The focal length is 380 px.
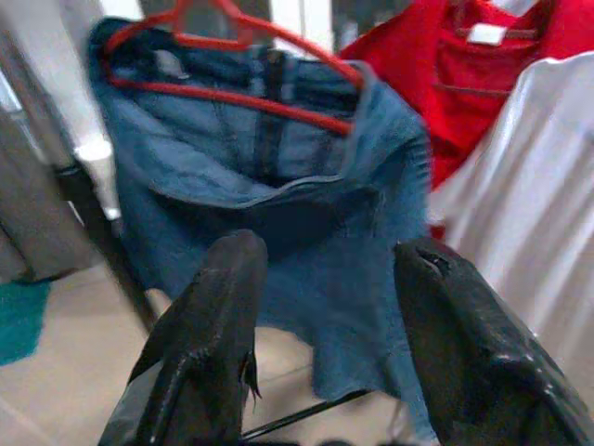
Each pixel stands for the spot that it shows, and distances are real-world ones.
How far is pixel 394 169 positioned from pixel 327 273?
0.136 meters

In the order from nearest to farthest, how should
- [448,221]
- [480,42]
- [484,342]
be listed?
[484,342], [480,42], [448,221]

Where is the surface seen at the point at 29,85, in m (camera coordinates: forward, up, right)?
(0.251, 0.096, -0.183)

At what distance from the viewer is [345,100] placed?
0.278 meters

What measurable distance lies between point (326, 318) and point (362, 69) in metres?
0.245

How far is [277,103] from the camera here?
30.5 cm

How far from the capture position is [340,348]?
1.303ft

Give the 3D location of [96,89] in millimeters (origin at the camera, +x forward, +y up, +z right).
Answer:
(325, 120, -179)

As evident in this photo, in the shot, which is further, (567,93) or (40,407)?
(40,407)

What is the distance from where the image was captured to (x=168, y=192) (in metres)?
0.292

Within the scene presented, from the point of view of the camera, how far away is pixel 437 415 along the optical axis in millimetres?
75

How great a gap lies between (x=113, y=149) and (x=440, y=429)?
1.107 feet

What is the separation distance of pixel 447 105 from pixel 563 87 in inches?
4.49

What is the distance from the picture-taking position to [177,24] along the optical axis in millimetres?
294

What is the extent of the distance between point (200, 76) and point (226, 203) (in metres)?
0.132

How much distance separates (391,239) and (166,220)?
0.240m

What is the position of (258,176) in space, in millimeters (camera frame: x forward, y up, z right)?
(333, 44, -37)

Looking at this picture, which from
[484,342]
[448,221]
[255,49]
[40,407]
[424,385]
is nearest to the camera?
[484,342]

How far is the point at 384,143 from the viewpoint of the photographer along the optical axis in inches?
9.58

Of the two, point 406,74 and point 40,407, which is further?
point 40,407

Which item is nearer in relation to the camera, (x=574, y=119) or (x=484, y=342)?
(x=484, y=342)

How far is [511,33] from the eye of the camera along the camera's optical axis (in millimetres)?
358

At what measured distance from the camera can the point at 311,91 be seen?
0.288m
